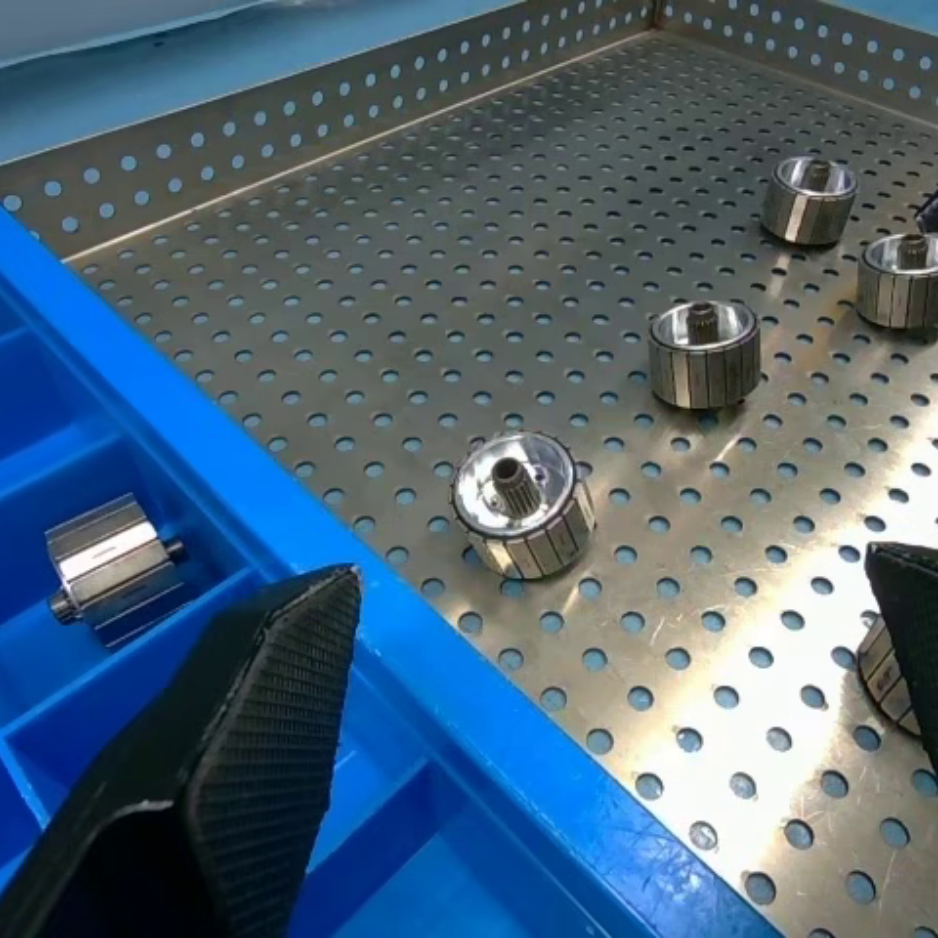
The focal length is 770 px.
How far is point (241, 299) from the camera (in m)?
0.311
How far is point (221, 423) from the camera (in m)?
0.165
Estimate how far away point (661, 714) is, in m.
0.193
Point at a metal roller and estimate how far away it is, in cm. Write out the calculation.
Position in the image: (524, 509)
Edges: (491, 441), (556, 572)
Apparent span = √((556 - 491)² + (572 - 441)²) = 146 px
Actual span ≈ 4.2 cm
Depth = focal length · actual span / apparent span = 770 · 4.2 / 146 = 22.2 cm
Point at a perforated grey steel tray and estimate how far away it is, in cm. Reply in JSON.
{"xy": [450, 278], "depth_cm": 31.9}
